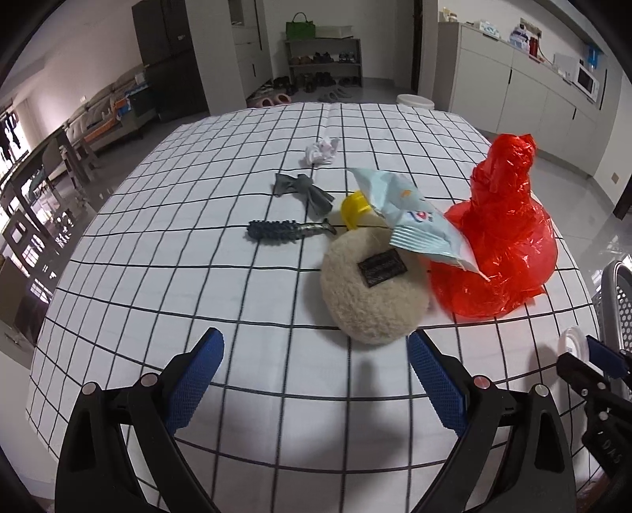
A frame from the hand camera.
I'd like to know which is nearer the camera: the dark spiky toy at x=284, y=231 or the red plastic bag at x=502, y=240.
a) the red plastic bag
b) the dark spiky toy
a
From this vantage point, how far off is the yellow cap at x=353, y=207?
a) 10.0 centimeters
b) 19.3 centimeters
b
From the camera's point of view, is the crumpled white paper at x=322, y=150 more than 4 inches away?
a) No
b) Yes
b
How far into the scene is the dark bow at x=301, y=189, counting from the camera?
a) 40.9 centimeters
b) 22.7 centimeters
b
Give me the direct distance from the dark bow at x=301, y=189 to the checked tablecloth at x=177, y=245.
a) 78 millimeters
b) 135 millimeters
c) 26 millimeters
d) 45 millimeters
b
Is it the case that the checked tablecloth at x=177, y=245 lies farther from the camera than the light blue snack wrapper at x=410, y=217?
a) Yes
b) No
a
